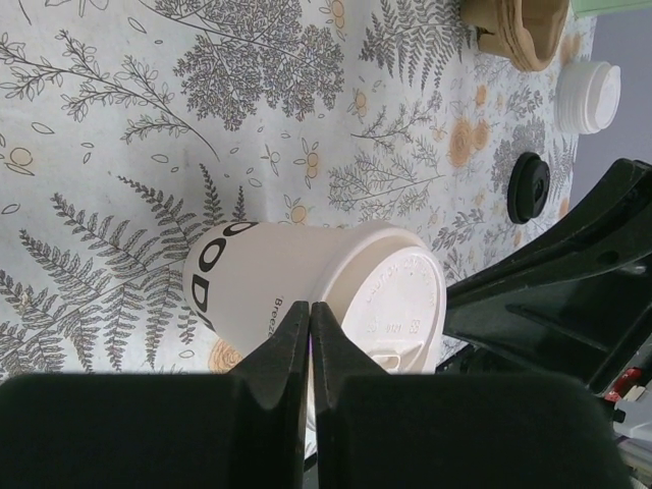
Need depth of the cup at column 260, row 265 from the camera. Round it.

~19 centimeters

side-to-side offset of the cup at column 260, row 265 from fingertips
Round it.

left: 2 centimeters

